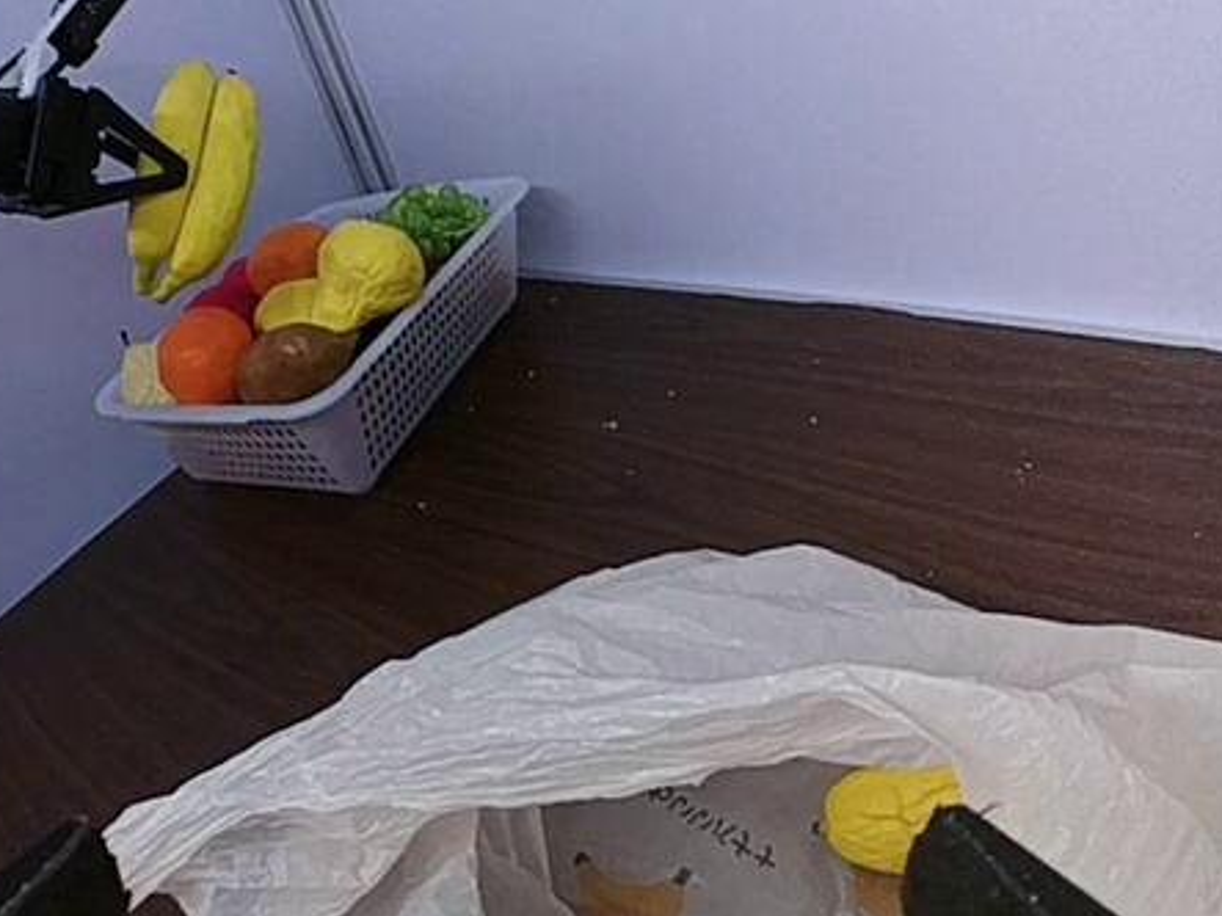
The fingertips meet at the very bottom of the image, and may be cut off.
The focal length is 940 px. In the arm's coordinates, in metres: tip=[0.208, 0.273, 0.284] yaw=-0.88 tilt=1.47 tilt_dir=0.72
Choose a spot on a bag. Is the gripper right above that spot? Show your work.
Bag: at (710, 652)
Where the gripper would land: below the picture
Error right in the picture ≈ 0.021 m
Error up in the picture ≈ 0.134 m
Picture right, in the arm's axes = (cos(yaw), sin(yaw)) = (cos(-0.88), sin(-0.88)) = (0.637, -0.771)
Picture up, in the arm's axes = (-sin(yaw), cos(yaw)) = (0.771, 0.637)
Move = error right × picture right + error up × picture up = 0.021 × (0.637, -0.771) + 0.134 × (0.771, 0.637) = (0.117, 0.069) m
New position = tip + move = (0.208, 0.273) + (0.117, 0.069) = (0.325, 0.342) m
Length of the move = √(0.117² + 0.069²) = 0.136 m
Lined up (within 0.02 m)? 0.136 ≥ 0.02, so no
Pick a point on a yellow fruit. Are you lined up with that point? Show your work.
Yellow fruit: at (889, 812)
Where the gripper would land: below the picture
Error right in the picture ≈ 0.071 m
Error up in the picture ≈ 0.132 m
Picture right, in the arm's axes = (cos(yaw), sin(yaw)) = (cos(-0.88), sin(-0.88)) = (0.637, -0.771)
Picture up, in the arm's axes = (-sin(yaw), cos(yaw)) = (0.771, 0.637)
Move = error right × picture right + error up × picture up = 0.071 × (0.637, -0.771) + 0.132 × (0.771, 0.637) = (0.147, 0.029) m
New position = tip + move = (0.208, 0.273) + (0.147, 0.029) = (0.355, 0.302) m
Length of the move = √(0.147² + 0.029²) = 0.150 m
Lined up (within 0.02 m)? 0.150 ≥ 0.02, so no
